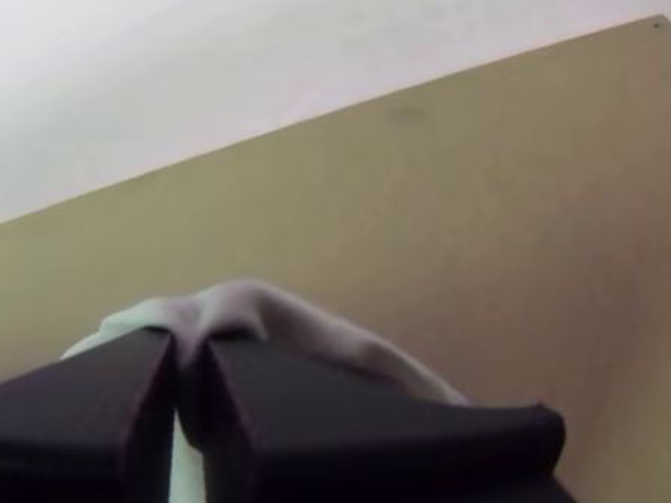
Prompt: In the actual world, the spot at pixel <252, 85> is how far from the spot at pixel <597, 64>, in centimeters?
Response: 35.1

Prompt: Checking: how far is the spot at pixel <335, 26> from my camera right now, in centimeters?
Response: 47.4

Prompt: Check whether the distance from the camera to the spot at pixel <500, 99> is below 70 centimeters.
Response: Yes.

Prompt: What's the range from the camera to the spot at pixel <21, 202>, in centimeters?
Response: 61.4

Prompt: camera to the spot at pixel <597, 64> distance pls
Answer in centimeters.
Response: 42.1

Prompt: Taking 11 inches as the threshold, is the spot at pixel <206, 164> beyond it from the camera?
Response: Yes.

